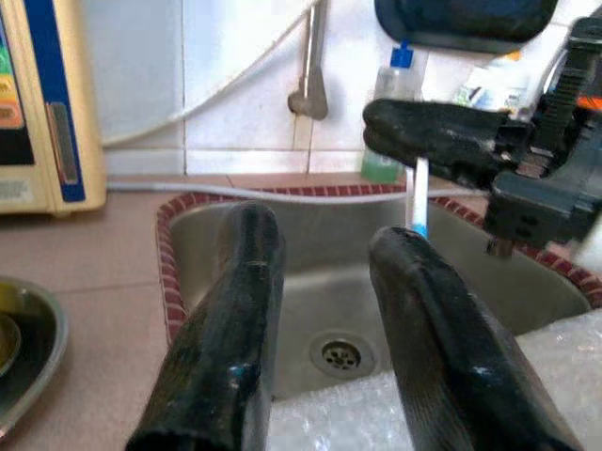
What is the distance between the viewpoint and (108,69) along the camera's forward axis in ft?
1.484

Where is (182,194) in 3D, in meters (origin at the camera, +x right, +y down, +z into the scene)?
(-0.151, -0.038, 0.475)

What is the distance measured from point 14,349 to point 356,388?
0.183 metres

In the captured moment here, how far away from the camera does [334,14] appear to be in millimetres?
530

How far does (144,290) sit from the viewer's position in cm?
29.0

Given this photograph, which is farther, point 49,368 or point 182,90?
point 182,90

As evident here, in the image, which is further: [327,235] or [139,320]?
[327,235]

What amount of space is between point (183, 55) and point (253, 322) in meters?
0.499

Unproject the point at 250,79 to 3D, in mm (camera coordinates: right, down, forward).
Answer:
(-73, -201, 521)

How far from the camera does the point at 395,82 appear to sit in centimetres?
54.4

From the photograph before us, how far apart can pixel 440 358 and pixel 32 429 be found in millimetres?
210

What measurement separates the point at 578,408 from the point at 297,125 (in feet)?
1.577

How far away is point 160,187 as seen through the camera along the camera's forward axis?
18.27 inches

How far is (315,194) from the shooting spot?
1.780 feet

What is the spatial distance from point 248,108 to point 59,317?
15.47 inches

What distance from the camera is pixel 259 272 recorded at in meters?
0.072

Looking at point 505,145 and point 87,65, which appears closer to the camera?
point 505,145

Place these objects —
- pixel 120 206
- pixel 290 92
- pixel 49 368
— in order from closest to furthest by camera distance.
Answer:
pixel 49 368 < pixel 120 206 < pixel 290 92

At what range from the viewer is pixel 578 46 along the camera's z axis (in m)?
0.142

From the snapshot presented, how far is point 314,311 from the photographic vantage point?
21.61 inches

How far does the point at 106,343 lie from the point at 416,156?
21.4 cm

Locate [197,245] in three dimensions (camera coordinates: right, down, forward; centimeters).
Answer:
(-13.3, 2.6, 47.1)

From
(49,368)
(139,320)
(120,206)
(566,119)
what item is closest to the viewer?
(566,119)
